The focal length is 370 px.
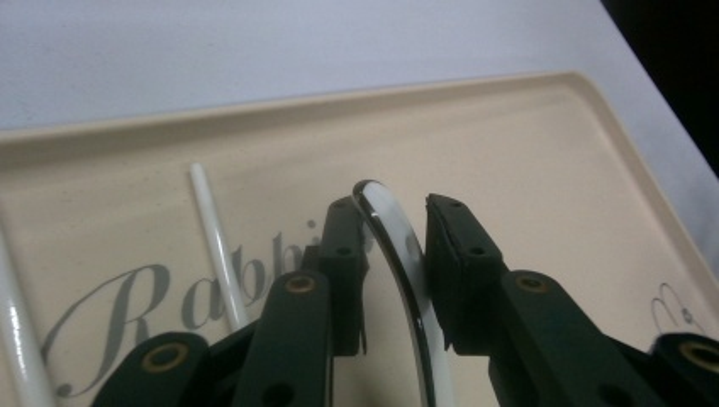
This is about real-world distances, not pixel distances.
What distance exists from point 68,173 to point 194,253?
37 mm

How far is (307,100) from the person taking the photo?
0.135 m

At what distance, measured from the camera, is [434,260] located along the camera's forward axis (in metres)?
0.090

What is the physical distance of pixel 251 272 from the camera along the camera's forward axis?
11.0 centimetres

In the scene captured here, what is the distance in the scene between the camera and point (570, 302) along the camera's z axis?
0.065 meters

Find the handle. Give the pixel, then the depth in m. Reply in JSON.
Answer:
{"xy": [399, 255], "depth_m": 0.090}

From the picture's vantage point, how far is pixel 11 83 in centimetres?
9.9

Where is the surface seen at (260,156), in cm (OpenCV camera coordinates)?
(-3.4, -1.6, 12.5)

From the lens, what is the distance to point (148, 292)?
9.4cm

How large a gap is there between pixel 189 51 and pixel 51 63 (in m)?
0.040

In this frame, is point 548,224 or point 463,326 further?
point 548,224

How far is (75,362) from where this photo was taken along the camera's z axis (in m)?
0.083

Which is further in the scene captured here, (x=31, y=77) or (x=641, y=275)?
(x=641, y=275)

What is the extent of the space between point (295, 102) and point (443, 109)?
8.7cm

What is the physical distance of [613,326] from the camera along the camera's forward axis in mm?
197

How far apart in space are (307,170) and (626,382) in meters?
0.106

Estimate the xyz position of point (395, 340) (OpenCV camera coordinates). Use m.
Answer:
(0.012, 0.047, 0.127)

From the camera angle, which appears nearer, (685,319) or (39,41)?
(39,41)
